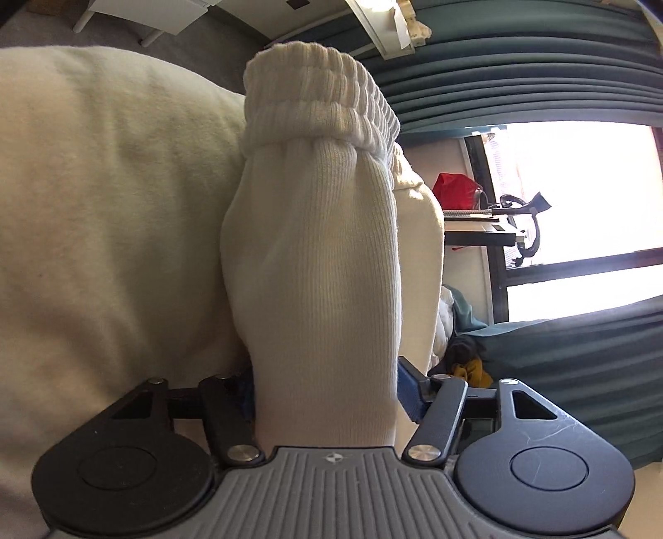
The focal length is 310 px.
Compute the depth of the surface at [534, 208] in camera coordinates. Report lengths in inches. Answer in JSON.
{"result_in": 40.7}
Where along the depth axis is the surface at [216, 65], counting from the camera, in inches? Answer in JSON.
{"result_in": 40.4}
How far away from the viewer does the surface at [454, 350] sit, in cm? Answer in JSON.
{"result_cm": 124.2}
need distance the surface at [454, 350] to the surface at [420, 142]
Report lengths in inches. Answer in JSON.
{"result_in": 39.7}
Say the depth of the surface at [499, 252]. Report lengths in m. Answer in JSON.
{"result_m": 1.487}
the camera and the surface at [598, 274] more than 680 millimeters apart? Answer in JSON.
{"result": true}
